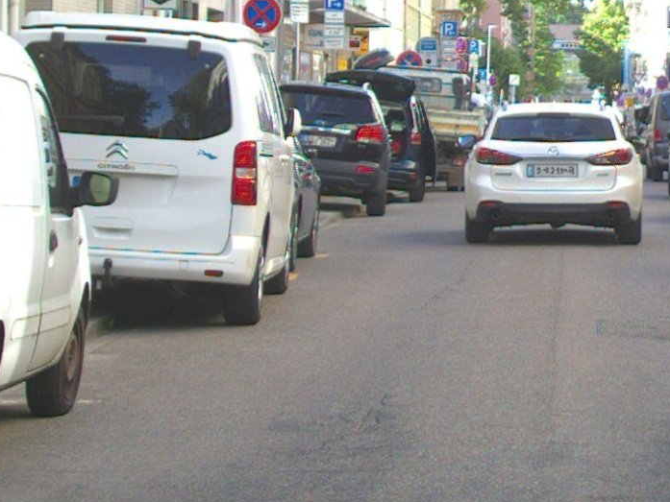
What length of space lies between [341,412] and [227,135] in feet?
18.4

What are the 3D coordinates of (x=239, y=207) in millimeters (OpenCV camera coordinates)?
(-605, -275, 21119)

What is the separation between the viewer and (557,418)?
15174 millimetres

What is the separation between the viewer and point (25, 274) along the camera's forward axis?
42.3 ft

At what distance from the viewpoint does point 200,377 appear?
17440 mm

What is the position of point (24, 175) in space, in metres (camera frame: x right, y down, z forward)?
(-1.22, -0.30, 13.05)

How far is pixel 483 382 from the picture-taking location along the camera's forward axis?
17.2 metres

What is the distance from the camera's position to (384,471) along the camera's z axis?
1319cm

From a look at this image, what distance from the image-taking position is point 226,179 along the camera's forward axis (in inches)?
829

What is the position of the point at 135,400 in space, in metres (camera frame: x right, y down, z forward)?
(-0.98, 0.73, 16.30)

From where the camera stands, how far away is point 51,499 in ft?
40.7

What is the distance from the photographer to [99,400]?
15831mm

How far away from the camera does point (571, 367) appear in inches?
710
